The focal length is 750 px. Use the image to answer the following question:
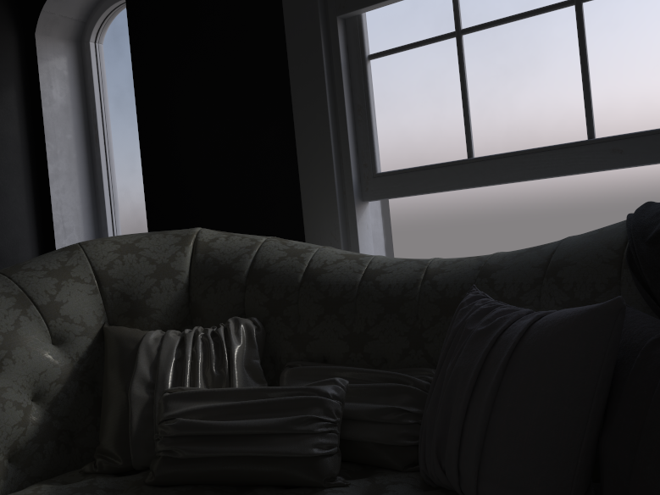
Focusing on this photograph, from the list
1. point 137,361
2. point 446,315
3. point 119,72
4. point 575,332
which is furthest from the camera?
point 119,72

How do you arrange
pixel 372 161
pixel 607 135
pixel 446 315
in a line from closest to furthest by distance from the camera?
1. pixel 446 315
2. pixel 607 135
3. pixel 372 161

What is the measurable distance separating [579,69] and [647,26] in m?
0.23

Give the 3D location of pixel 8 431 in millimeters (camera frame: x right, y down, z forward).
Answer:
(-915, 522, 2138)

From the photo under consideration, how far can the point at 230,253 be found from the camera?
2.53 m

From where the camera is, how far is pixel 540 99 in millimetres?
2513

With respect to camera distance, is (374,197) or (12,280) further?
(374,197)

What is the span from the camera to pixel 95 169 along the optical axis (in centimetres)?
454

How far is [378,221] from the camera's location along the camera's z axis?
10.7 ft

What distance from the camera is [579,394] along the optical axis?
4.77 feet

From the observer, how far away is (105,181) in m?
4.51

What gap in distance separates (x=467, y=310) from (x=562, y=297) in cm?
24

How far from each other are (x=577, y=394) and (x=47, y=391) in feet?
5.11

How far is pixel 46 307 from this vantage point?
2.32 metres

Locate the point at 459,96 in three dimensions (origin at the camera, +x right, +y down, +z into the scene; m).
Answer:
(0.46, -0.54, 2.69)

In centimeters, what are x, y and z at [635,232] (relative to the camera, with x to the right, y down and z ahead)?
(71, -3, 175)

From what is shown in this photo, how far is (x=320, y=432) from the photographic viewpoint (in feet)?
6.04

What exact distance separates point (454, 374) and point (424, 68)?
4.76ft

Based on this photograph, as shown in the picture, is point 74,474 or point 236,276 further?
point 236,276

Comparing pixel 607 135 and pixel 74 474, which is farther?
pixel 607 135

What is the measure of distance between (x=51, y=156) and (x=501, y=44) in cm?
282

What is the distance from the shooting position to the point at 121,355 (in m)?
2.27

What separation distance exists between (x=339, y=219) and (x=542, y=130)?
835 millimetres
